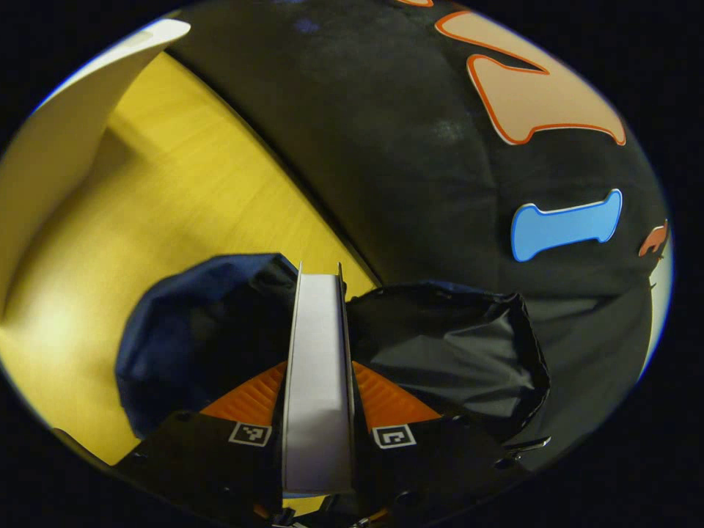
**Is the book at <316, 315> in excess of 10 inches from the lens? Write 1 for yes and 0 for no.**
0

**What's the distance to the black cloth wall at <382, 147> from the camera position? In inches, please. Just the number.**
10.0

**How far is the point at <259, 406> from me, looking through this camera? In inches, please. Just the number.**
3.1

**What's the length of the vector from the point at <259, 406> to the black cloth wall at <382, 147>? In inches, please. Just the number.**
11.9

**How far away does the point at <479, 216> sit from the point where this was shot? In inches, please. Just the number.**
12.2

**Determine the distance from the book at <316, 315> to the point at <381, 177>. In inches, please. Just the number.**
9.3

